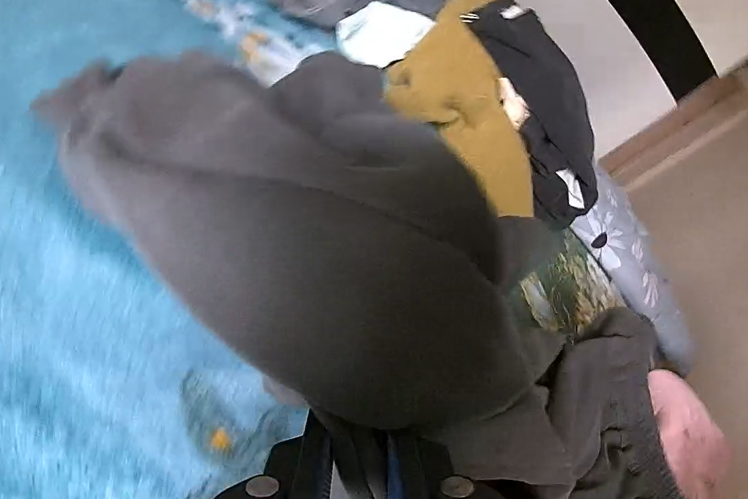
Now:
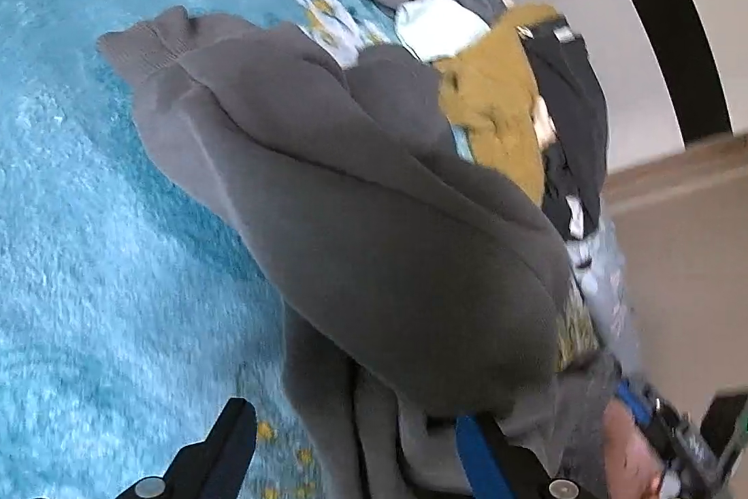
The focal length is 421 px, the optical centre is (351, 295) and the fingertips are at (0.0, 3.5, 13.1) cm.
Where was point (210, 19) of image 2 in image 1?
[129, 68]
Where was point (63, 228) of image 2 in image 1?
[5, 263]
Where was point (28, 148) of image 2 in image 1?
out of view
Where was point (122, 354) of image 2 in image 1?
[61, 368]
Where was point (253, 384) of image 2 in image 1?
[204, 392]
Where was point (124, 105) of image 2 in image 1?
[55, 154]
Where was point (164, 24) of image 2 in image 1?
[82, 79]
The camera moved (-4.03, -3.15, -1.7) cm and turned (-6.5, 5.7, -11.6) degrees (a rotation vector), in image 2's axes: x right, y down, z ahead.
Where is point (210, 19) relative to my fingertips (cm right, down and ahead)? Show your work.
Match in image 1: (129, 68)
Lens distortion: too large to triangulate
Estimated depth ≈ 17.2 cm
Right of the camera ≈ -7.2 cm
Down from the camera ≈ -14.1 cm
From the fingertips = (right, down, depth) - fingertips = (-7.2, -14.1, 17.2) - (0.0, 3.5, 13.1) = (-7.2, -17.6, 4.1) cm
Is that point where the fingertips would close? no
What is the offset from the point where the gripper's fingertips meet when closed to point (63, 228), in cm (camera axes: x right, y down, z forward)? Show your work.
Match in image 1: (5, 263)
Lens distortion: too large to triangulate
Estimated depth ≈ 12.7 cm
Right of the camera ≈ -10.6 cm
Down from the camera ≈ -2.5 cm
From the fingertips = (right, down, depth) - fingertips = (-10.6, -2.5, 12.7) - (0.0, 3.5, 13.1) = (-10.6, -6.0, -0.4) cm
Is that point where the fingertips would close? no
